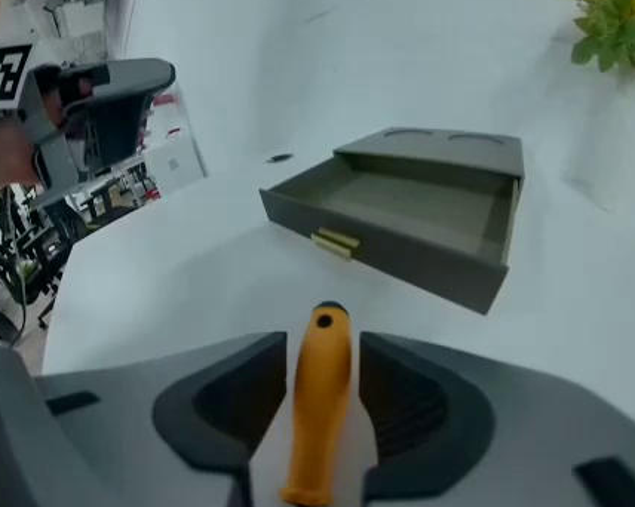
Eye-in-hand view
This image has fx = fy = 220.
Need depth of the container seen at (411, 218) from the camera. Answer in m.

0.219 m

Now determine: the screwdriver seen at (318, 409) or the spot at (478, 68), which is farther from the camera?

the spot at (478, 68)

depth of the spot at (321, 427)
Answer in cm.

9.4 cm

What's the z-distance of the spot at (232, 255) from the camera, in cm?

24.8 cm

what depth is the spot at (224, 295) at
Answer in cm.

20.6 cm

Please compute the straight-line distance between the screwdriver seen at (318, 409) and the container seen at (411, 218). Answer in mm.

191 mm

